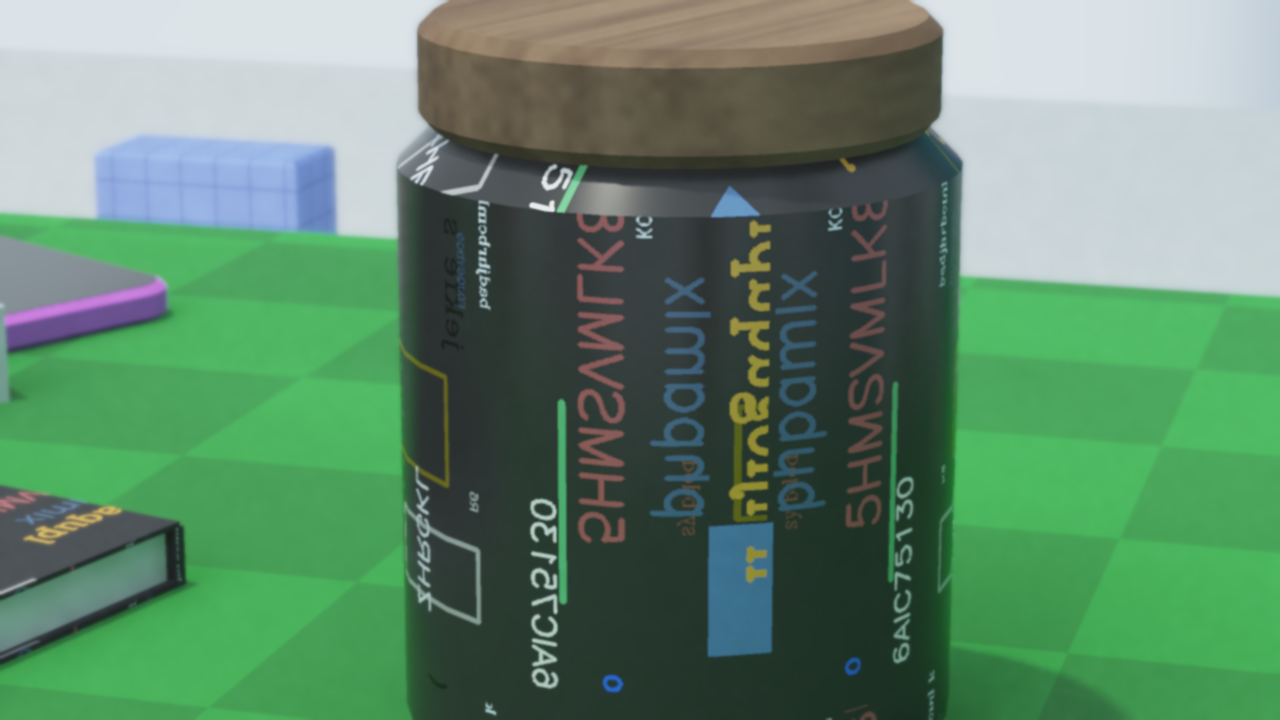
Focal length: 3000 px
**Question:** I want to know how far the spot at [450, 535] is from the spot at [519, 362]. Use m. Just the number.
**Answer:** 0.029

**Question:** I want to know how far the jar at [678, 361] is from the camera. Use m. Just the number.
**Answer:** 0.374

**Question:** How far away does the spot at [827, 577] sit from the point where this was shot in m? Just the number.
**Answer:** 0.387

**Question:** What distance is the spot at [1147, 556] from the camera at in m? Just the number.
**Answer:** 0.503

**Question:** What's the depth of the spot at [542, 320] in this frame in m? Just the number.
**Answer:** 0.377

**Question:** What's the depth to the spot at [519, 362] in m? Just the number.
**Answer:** 0.380

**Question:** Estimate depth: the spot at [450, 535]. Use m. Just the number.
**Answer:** 0.395

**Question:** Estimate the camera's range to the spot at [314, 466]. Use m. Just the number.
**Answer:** 0.554

